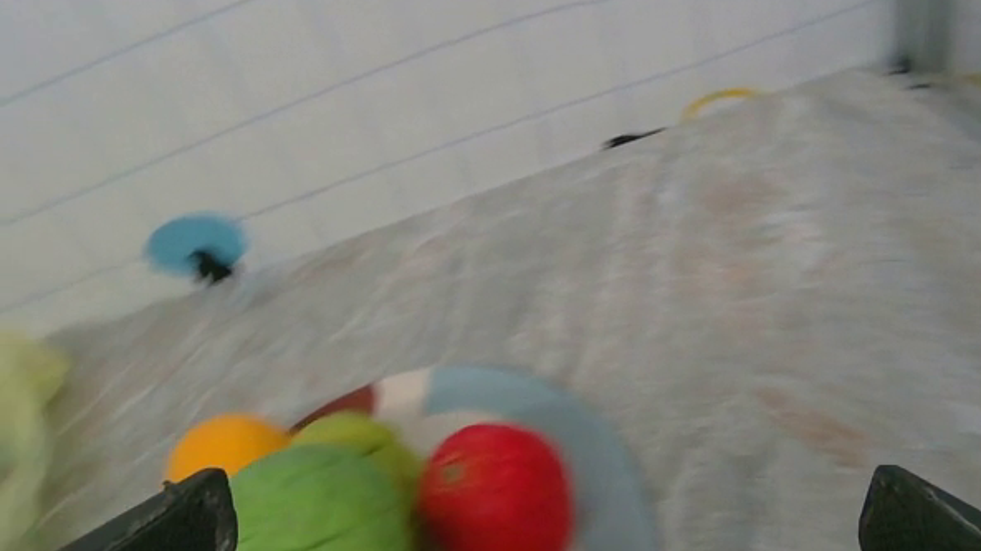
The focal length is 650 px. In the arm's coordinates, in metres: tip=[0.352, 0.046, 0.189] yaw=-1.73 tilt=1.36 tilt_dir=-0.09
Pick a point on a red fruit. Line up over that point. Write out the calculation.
Red fruit: at (497, 498)
Where the gripper would land: below the picture
Offset right in the picture ≈ -0.058 m
Offset up in the picture ≈ 0.082 m
Picture right, in the arm's axes = (cos(yaw), sin(yaw)) = (cos(-1.73), sin(-1.73)) = (-0.159, -0.987)
Picture up, in the arm's axes = (-sin(yaw), cos(yaw)) = (0.987, -0.159)
Move = offset right · picture right + offset up · picture up = -0.058 · (-0.159, -0.987) + 0.082 · (0.987, -0.159) = (0.090, 0.044) m
Goal = tip + move = (0.352, 0.046) + (0.090, 0.044) = (0.442, 0.090) m
Length of the move = √(0.090² + 0.044²) = 0.100 m
Lined up already (within 0.02 m)? 0.100 ≥ 0.02, so no
